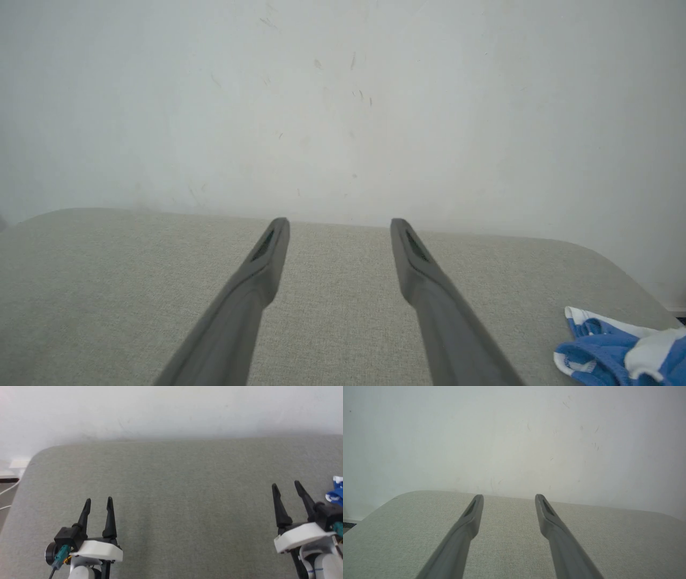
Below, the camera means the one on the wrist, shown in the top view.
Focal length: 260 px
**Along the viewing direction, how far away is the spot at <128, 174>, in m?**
0.626 m.

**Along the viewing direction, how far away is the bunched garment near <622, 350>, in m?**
0.221 m.

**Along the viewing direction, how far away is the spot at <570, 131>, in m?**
0.461 m.

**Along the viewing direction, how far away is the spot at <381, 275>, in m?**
0.343 m.

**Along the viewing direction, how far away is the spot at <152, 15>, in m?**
0.455 m.

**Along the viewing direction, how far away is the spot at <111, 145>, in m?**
0.592 m.

